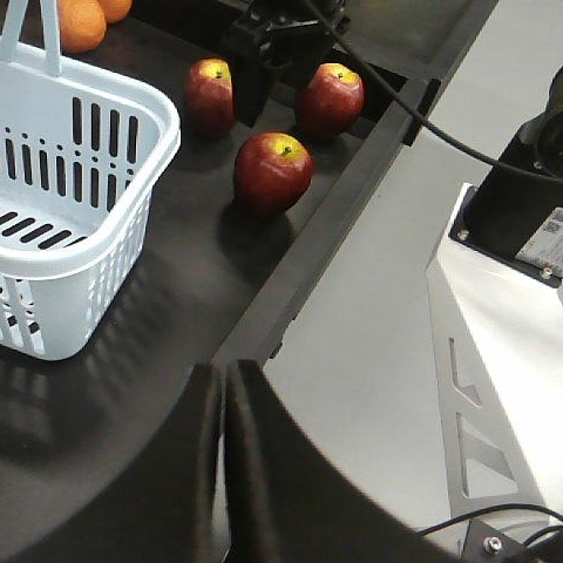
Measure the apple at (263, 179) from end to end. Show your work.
True size ≈ 8.1 cm
Edge pixels: (240, 203), (299, 143)
Size in pixels = sqrt((299 - 240)^2 + (203 - 143)^2) = 84 px
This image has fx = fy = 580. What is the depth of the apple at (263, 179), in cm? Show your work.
Depth = focal length * true size / size in pixels = 580 * 8.1 / 84 = 55.9 cm
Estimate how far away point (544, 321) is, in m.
0.456
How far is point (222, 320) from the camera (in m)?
0.501
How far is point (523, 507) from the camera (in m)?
0.445
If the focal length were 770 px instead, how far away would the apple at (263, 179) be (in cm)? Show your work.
Depth = focal length * true size / size in pixels = 770 * 8.1 / 84 = 74.2 cm
